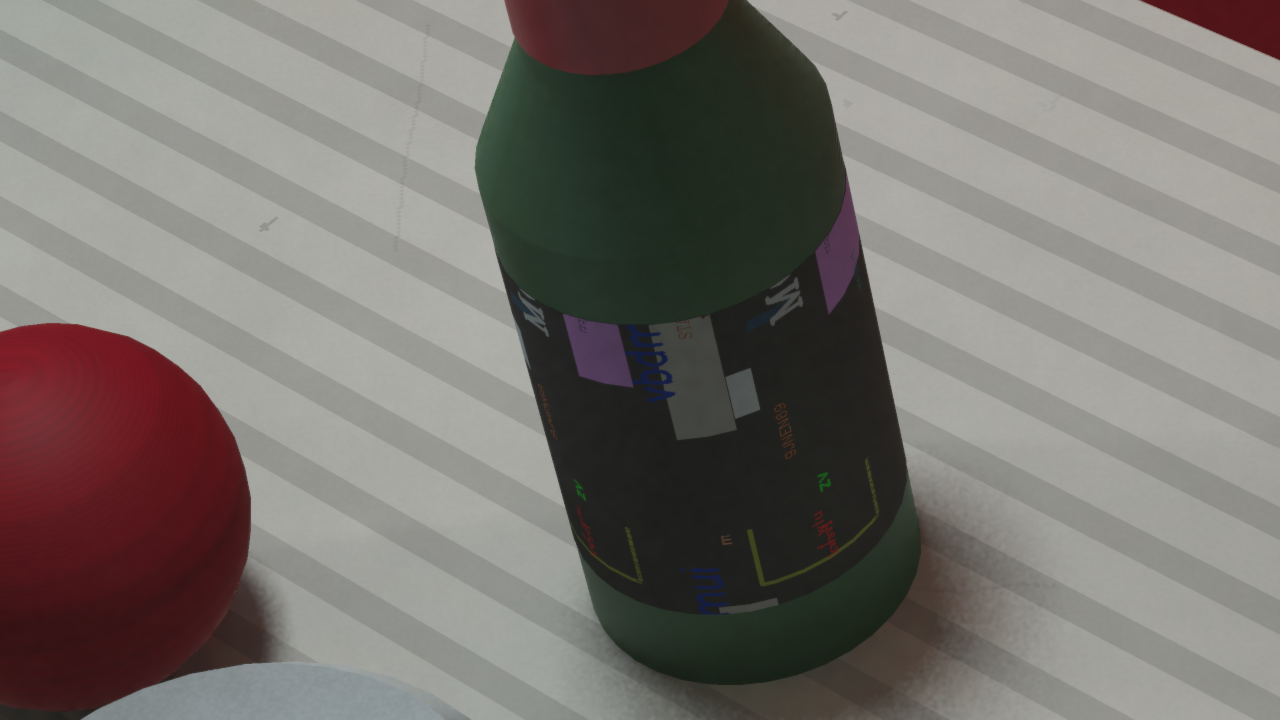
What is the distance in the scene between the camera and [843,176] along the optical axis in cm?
69.8

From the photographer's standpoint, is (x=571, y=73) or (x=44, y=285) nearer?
(x=571, y=73)

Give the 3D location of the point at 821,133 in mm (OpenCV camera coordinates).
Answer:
(25, -31, 688)

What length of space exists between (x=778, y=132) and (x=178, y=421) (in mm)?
105

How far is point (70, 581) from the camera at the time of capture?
718mm

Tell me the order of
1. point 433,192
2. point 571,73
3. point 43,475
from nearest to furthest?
1. point 571,73
2. point 43,475
3. point 433,192

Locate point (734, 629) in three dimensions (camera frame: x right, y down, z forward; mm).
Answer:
(13, 38, 727)

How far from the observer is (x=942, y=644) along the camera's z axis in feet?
2.406

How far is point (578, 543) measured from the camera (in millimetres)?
737

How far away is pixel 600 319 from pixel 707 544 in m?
0.044

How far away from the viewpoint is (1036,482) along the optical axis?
0.754m

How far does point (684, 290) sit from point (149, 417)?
3.52 inches

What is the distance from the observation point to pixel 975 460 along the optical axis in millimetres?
759

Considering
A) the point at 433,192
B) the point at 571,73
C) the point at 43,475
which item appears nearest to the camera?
the point at 571,73

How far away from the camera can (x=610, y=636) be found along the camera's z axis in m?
0.746

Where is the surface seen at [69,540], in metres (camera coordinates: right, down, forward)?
(-0.080, 0.025, 0.717)

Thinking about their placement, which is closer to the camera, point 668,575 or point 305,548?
point 668,575

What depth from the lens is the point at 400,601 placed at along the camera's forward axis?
0.760 metres

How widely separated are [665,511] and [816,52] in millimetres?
145

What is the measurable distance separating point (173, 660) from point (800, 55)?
0.130m

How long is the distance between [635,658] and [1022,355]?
8.0 centimetres

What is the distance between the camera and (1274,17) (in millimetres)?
1042

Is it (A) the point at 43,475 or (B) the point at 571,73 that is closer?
(B) the point at 571,73
